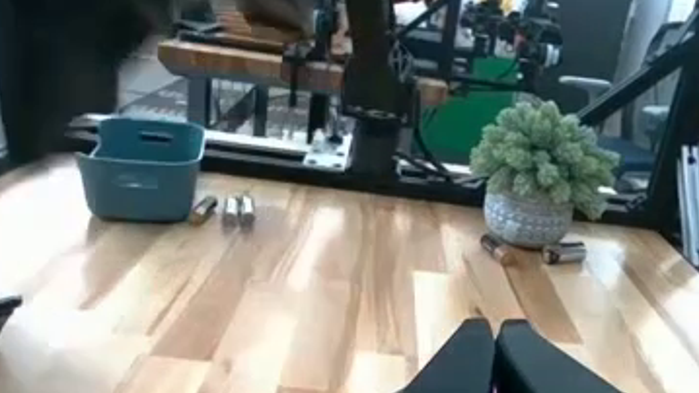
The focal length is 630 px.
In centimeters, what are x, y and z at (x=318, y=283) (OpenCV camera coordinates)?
(-2.4, 7.3, 53.2)

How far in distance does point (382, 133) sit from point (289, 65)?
3.586ft

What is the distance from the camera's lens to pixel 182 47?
5.940 feet

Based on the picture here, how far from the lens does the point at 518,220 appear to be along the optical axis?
0.632m

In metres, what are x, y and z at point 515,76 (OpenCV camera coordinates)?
(0.505, -0.363, 1.896)

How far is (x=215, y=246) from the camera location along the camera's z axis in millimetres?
579

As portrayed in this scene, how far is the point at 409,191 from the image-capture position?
30.04 inches

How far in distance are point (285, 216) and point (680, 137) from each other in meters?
0.479

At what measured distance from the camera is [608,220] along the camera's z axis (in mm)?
762

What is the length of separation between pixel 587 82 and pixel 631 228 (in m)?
2.382

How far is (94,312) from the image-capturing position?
459 mm

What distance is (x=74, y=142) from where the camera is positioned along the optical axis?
2.566 ft

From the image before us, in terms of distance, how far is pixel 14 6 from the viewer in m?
0.251

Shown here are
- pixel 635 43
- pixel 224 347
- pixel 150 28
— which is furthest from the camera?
pixel 635 43

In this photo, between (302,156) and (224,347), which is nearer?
(224,347)

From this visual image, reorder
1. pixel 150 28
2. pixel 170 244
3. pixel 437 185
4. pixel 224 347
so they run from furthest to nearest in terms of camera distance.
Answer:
pixel 437 185 → pixel 170 244 → pixel 224 347 → pixel 150 28

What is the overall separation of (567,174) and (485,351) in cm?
56.7

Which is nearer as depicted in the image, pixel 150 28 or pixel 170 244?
pixel 150 28

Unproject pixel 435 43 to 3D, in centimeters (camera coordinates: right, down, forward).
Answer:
(26.1, -45.4, 190.2)

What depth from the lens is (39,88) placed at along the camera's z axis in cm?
25.7

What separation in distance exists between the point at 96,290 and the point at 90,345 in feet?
0.239

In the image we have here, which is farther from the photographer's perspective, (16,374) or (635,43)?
(635,43)

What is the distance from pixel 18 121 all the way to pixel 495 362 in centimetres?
23.1
